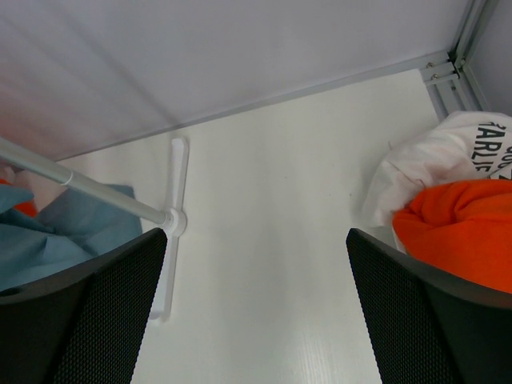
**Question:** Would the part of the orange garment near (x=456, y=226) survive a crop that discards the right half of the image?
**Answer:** No.

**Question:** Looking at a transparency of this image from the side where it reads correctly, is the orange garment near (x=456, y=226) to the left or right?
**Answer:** Right.

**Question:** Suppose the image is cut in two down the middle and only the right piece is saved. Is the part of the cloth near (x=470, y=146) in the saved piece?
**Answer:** Yes.

